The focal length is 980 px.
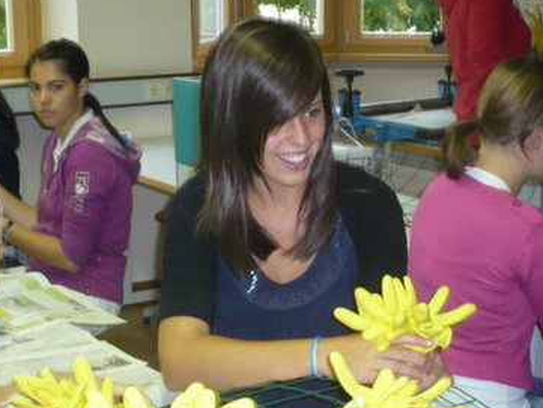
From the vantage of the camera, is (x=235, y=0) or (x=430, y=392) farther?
(x=235, y=0)

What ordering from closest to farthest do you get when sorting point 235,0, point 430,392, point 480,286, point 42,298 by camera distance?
point 430,392
point 480,286
point 42,298
point 235,0

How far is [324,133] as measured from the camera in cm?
163

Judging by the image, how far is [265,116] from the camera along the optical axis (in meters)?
1.57

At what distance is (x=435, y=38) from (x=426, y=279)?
2289mm

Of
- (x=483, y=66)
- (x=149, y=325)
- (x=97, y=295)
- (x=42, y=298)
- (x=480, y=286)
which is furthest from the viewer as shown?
(x=149, y=325)

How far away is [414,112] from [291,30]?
2454 mm

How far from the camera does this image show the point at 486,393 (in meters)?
1.83

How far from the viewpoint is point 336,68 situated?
5510 mm

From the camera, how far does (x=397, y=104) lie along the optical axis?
407 centimetres

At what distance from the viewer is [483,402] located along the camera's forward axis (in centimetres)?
180

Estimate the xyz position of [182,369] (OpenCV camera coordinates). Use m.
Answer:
(-0.14, 0.27, 1.55)

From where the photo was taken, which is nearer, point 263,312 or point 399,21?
point 263,312

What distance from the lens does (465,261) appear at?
1.84 m

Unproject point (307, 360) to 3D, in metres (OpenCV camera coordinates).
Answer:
(0.05, 0.23, 1.43)

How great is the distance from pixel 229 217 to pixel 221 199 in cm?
3

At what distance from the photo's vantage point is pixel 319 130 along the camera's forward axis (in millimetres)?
1618

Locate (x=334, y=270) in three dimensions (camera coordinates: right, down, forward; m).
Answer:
(0.11, 0.11, 1.65)

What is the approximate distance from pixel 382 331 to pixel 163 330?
48cm

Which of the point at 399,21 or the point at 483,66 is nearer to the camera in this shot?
the point at 483,66

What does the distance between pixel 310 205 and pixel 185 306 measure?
27 cm

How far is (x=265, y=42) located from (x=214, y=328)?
0.49 meters

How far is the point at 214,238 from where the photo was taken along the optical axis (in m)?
1.62
